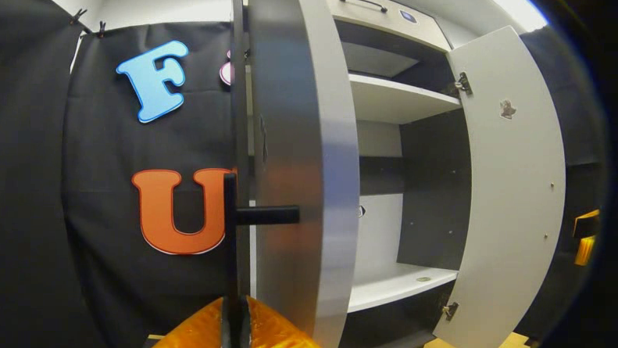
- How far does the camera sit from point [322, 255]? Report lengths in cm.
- 11.6 cm
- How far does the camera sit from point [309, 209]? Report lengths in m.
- 0.132 m
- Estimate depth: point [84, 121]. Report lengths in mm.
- 539 mm
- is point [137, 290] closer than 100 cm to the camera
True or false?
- True
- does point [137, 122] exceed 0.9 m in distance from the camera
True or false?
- False
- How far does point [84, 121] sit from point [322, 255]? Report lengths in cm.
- 85.4 cm
